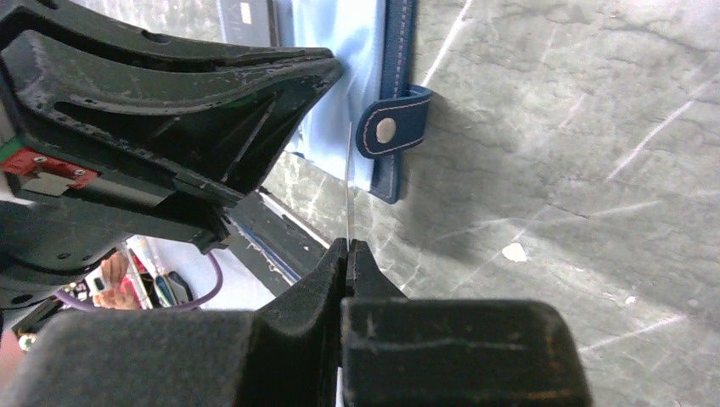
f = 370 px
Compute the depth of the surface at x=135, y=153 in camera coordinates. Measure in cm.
11.7
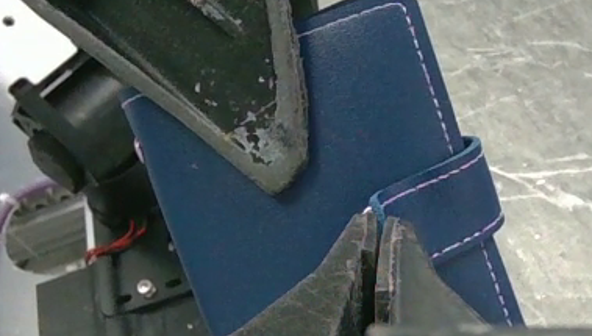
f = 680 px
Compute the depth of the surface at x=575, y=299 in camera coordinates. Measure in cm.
44.7
